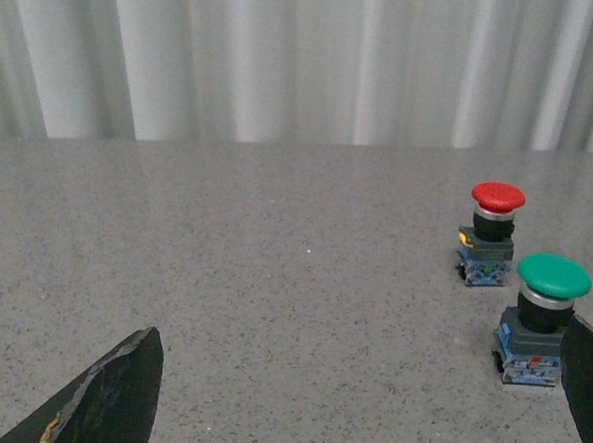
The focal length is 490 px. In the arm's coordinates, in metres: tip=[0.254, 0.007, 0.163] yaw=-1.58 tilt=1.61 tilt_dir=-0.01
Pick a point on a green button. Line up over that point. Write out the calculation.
Green button: pixel (552, 280)
Spot straight below the gripper: below the image
Gap right in the image ≈ 0.122 m
Gap up in the image ≈ 0.131 m
Image right, in the arm's axes = (cos(yaw), sin(yaw)) = (cos(-1.58), sin(-1.58)) = (-0.009, -1.000)
Image up, in the arm's axes = (-sin(yaw), cos(yaw)) = (1.000, -0.009)
Move = gap right * image right + gap up * image up = 0.122 * (-0.009, -1.000) + 0.131 * (1.000, -0.009) = (0.130, -0.123) m
Goal = tip + move = (0.254, 0.007) + (0.130, -0.123) = (0.384, -0.116) m
Distance to move = sqrt(0.130^2 + (-0.123)^2) = 0.179 m
Already lined up (within 0.02 m)? 0.179 >= 0.02, so no
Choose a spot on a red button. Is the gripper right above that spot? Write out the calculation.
Red button: pixel (500, 196)
Spot straight below the gripper: below the image
Gap right in the image ≈ 0.131 m
Gap up in the image ≈ 0.235 m
Image right, in the arm's axes = (cos(yaw), sin(yaw)) = (cos(-1.58), sin(-1.58)) = (-0.009, -1.000)
Image up, in the arm's axes = (-sin(yaw), cos(yaw)) = (1.000, -0.009)
Move = gap right * image right + gap up * image up = 0.131 * (-0.009, -1.000) + 0.235 * (1.000, -0.009) = (0.234, -0.133) m
Goal = tip + move = (0.254, 0.007) + (0.234, -0.133) = (0.488, -0.126) m
Distance to move = sqrt(0.234^2 + (-0.133)^2) = 0.269 m
Lined up (within 0.02 m)? 0.269 >= 0.02, so no
